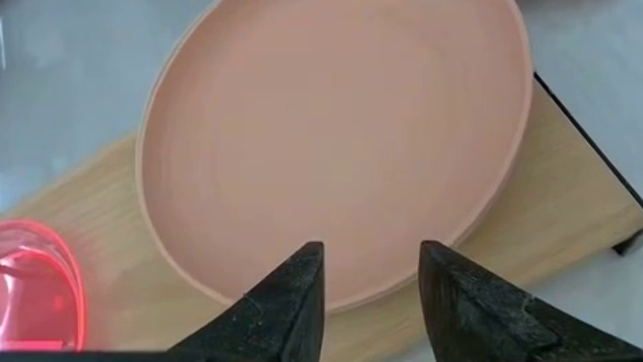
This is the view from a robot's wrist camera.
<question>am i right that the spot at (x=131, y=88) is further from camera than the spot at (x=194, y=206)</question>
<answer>yes</answer>
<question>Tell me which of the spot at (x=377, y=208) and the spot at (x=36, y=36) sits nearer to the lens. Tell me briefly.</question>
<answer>The spot at (x=377, y=208) is nearer the lens.</answer>
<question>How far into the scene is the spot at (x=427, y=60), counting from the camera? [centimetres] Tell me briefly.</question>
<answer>Depth: 22.8 centimeters.</answer>
